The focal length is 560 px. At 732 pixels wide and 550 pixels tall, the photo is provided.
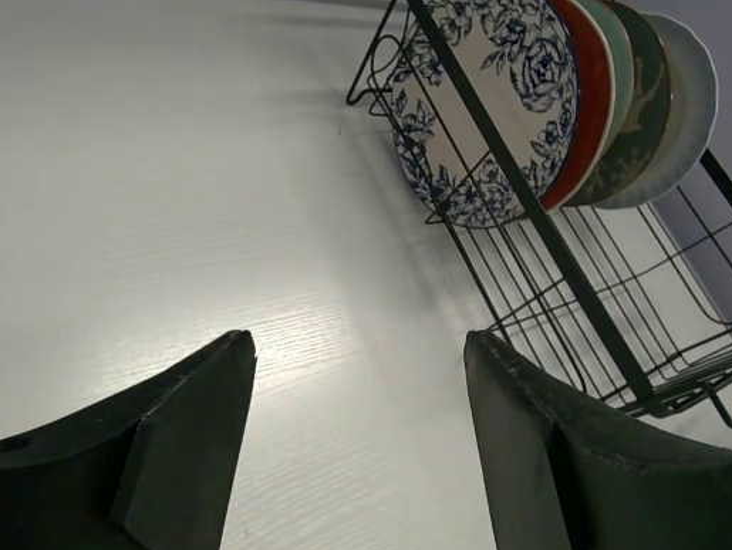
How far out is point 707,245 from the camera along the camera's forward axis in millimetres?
758

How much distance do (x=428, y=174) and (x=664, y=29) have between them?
0.922 ft

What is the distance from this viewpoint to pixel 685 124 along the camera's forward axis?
21.38 inches

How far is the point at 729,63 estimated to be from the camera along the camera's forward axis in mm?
703

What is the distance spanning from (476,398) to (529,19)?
1.259 feet

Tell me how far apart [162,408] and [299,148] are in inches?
17.86

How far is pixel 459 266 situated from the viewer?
540mm

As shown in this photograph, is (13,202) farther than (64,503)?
Yes

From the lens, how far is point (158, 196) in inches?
17.00

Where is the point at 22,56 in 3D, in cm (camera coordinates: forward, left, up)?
(44.0, 27.0, 17.2)

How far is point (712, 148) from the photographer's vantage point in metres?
0.737

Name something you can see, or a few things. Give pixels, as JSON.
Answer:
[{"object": "blue-white plate", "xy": [489, 94]}]

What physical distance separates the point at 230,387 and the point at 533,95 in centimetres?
38.1

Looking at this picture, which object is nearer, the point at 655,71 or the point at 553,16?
the point at 553,16

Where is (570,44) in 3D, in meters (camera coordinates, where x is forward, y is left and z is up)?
(0.402, -0.150, 0.168)

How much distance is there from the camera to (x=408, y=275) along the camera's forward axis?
50.5 centimetres

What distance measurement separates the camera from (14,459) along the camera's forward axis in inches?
2.53

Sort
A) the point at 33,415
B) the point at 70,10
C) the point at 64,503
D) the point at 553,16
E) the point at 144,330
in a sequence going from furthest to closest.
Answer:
the point at 70,10 → the point at 553,16 → the point at 144,330 → the point at 33,415 → the point at 64,503
